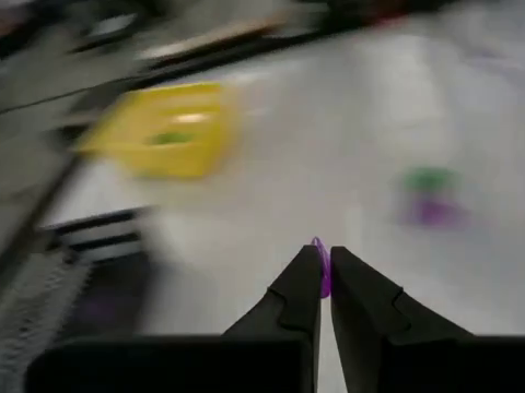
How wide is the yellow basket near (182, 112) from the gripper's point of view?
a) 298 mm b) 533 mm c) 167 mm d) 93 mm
c
